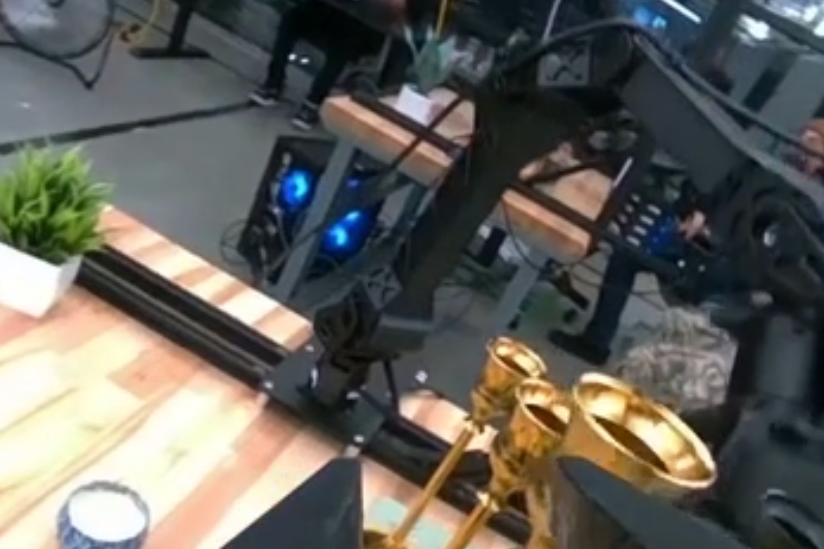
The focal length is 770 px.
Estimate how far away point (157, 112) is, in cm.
446.2
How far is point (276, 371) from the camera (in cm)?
85.1
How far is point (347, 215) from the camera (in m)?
2.65
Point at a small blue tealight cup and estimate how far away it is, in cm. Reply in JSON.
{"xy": [105, 512], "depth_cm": 56.9}
